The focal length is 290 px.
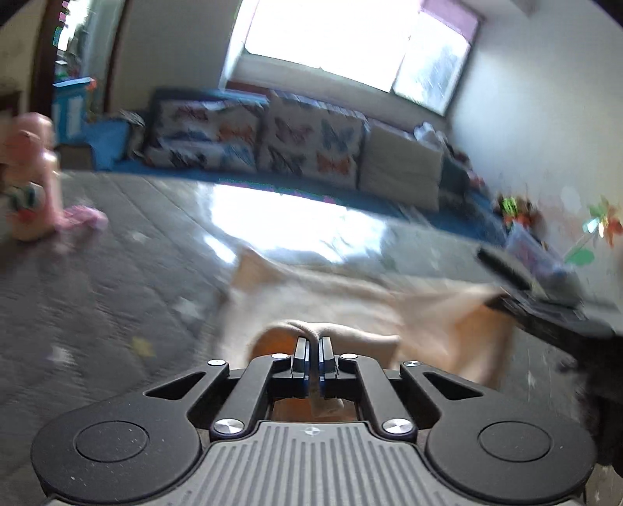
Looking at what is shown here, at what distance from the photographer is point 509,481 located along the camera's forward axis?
0.036 meters

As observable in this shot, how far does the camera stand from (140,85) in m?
1.328

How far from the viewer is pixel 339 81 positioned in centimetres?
210.7

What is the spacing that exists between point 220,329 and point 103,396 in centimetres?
12.5

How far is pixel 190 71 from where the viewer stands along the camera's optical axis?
1.379m

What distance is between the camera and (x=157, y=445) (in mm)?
49

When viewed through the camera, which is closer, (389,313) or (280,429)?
(280,429)

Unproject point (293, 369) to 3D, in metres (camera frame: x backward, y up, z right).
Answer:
(-0.104, -0.036, -0.008)

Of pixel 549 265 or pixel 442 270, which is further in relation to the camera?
pixel 549 265

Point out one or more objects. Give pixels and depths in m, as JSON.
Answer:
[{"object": "grey quilted table", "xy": [97, 280], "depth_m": 0.240}, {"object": "pale peach garment", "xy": [335, 296], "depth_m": 0.337}]

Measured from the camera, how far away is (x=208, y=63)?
138.2 cm

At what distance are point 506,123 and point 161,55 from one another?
2607 millimetres

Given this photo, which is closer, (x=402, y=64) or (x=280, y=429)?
(x=280, y=429)

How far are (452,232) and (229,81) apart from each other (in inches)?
71.46

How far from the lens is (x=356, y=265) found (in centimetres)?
40.4

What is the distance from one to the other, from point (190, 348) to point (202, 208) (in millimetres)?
250

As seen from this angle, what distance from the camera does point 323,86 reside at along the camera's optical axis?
6.930 ft

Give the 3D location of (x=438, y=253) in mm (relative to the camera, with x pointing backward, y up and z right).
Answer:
(-530, 40, 242)
